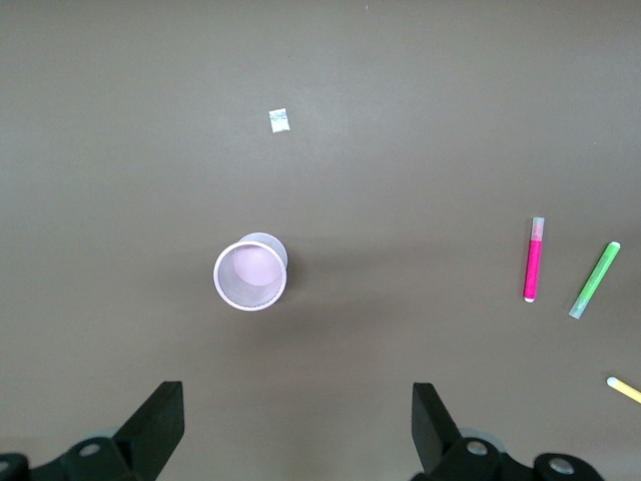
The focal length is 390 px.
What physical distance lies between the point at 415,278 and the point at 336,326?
0.143 metres

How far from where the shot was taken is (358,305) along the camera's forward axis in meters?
0.601

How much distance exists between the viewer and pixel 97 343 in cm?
59.7

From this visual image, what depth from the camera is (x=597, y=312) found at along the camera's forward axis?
24.29 inches

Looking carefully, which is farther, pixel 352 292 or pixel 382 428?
pixel 382 428

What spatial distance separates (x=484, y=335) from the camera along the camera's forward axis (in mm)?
617

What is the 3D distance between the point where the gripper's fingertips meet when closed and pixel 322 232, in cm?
42.2

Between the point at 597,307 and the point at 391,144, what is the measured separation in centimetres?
42.3

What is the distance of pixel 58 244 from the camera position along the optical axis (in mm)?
567

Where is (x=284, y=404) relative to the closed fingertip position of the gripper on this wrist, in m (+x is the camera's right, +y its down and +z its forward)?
(-0.052, 0.196, 0.462)

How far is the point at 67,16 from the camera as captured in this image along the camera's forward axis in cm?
51.4

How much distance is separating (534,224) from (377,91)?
1.014 feet

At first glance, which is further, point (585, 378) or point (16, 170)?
point (585, 378)

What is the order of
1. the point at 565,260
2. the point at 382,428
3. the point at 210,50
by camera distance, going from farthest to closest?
the point at 382,428, the point at 565,260, the point at 210,50

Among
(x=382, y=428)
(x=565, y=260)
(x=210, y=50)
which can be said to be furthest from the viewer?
(x=382, y=428)

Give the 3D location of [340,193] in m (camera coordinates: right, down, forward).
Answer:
(0.024, -0.075, 0.569)

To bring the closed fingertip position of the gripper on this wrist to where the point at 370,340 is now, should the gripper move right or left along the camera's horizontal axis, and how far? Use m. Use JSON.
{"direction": "right", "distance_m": 0.084}

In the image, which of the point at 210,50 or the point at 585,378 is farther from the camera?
the point at 585,378

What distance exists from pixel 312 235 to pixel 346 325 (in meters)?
0.150

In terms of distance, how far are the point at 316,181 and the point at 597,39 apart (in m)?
0.442

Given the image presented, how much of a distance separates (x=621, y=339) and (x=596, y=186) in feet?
0.840

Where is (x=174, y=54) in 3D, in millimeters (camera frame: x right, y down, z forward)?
(-204, -260, 527)

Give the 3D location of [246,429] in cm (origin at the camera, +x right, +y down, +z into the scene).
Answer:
(-12.5, 30.2, 63.2)

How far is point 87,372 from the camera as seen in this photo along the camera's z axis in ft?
1.983

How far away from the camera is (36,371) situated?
60.1cm

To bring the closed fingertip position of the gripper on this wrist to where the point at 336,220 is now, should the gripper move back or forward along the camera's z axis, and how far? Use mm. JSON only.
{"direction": "forward", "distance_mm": 412}

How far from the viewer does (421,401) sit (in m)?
0.136
